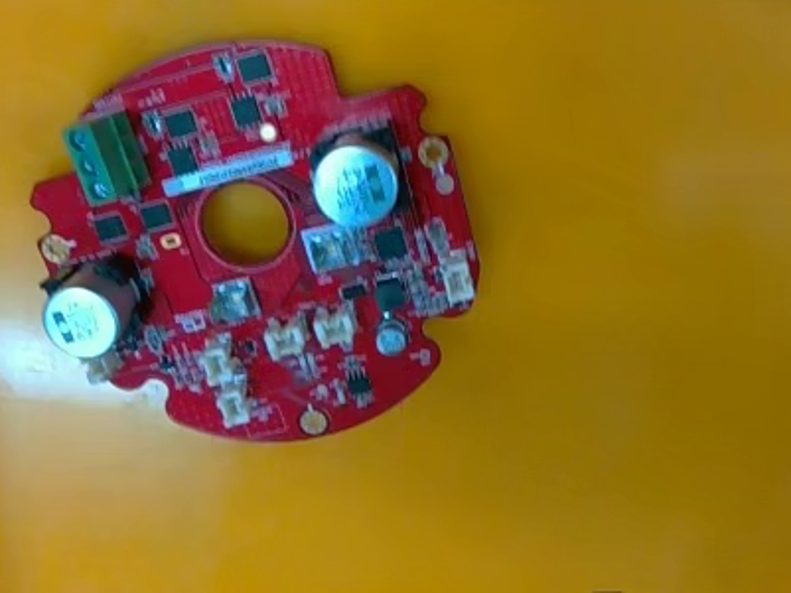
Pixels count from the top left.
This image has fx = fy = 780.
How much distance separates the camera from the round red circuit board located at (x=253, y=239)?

169 millimetres

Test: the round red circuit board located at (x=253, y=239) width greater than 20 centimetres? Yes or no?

No

